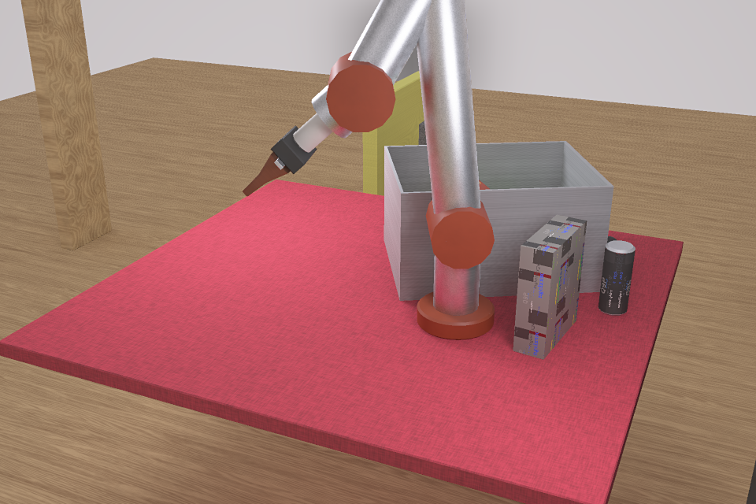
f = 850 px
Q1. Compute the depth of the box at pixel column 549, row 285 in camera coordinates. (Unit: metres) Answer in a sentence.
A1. It's 1.38 m away.

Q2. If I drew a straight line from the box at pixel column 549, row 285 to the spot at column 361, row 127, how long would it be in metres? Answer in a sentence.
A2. It comes to 0.40 m.

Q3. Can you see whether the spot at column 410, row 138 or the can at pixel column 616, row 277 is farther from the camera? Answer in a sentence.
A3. It's the spot at column 410, row 138.

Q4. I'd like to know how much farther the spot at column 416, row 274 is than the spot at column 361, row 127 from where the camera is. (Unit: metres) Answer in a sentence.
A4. My estimate is 0.29 m.

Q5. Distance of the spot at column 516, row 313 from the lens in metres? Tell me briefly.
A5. About 1.43 m.

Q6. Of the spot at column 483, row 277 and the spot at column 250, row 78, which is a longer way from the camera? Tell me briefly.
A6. the spot at column 250, row 78

